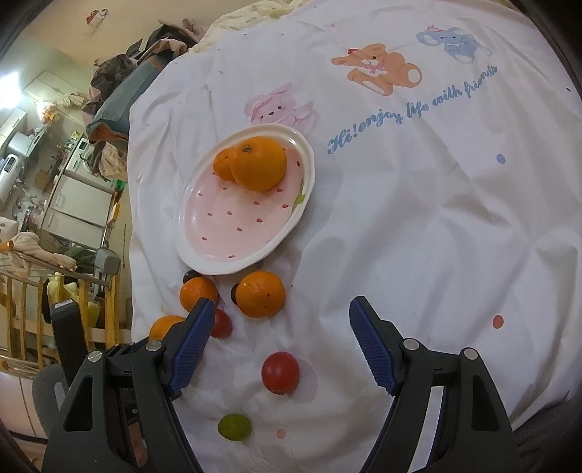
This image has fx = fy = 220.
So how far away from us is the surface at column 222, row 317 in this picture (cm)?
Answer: It's roughly 21.1 cm from the lens.
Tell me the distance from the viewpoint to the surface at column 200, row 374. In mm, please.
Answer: I'd estimate 206 mm.
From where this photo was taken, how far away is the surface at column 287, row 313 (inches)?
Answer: Close to 7.4 in.
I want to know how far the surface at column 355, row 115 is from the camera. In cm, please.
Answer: I'd say 20.5 cm.
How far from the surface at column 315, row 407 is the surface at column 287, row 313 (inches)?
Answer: They're about 3.4 in apart.
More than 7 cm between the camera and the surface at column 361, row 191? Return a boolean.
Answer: true
